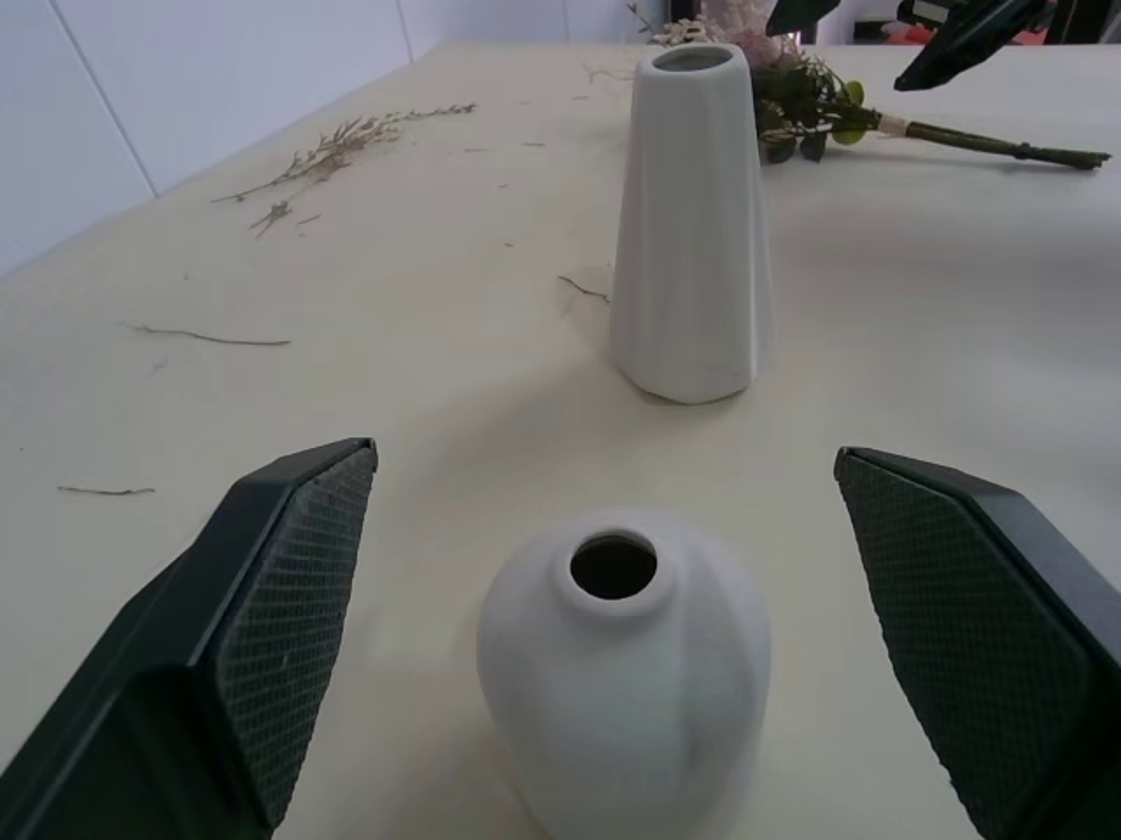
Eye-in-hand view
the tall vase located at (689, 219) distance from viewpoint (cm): 26
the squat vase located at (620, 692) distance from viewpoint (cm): 12
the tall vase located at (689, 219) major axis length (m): 0.14
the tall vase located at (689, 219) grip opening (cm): 6
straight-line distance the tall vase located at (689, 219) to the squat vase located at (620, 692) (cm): 19
